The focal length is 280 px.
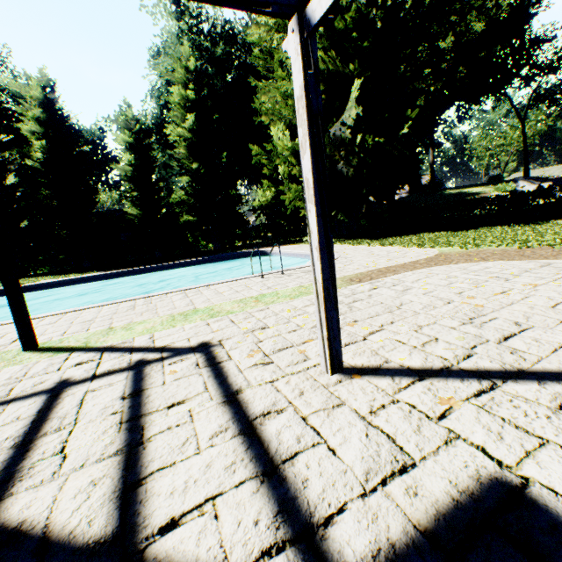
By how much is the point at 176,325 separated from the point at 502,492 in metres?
4.54

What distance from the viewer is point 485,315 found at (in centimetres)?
371

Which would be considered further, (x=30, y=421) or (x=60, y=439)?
(x=30, y=421)

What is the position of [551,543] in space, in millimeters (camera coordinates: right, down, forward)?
(1166, 1132, 1214)

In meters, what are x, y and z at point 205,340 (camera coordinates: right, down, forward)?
(-1.09, 0.85, 4.02)

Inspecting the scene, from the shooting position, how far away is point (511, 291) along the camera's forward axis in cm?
451

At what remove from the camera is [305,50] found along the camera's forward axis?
220 cm

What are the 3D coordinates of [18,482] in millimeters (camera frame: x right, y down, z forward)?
(-1764, 1352, 1885)

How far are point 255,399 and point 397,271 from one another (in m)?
5.73

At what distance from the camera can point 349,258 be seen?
10.3 m

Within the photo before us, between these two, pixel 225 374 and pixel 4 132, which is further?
pixel 4 132

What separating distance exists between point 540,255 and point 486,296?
4.11m

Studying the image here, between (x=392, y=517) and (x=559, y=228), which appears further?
(x=559, y=228)

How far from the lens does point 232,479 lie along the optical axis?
171 centimetres

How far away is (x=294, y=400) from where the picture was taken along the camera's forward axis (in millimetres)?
2402

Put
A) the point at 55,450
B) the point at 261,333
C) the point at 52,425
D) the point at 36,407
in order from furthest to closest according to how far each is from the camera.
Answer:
the point at 261,333, the point at 36,407, the point at 52,425, the point at 55,450

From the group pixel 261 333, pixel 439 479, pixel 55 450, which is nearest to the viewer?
pixel 439 479

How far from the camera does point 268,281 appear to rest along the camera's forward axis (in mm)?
7824

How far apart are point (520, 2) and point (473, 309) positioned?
48.1 meters

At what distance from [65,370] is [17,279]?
6.34 feet

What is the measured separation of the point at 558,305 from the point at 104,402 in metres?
5.59

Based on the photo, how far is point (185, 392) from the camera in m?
2.72

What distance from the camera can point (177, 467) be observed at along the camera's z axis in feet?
6.07
